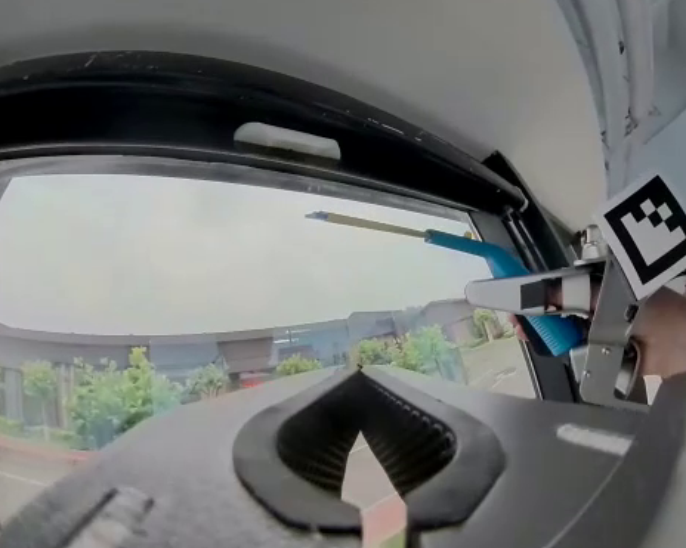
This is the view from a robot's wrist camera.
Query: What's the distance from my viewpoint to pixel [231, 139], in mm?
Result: 123 mm
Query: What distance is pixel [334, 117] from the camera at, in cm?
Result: 14.1 cm
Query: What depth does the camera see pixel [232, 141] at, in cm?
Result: 12.4 cm
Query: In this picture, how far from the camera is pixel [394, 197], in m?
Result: 0.306 m
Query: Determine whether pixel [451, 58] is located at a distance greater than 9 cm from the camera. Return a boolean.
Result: True
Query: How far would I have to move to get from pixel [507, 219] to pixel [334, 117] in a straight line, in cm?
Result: 36.5 cm
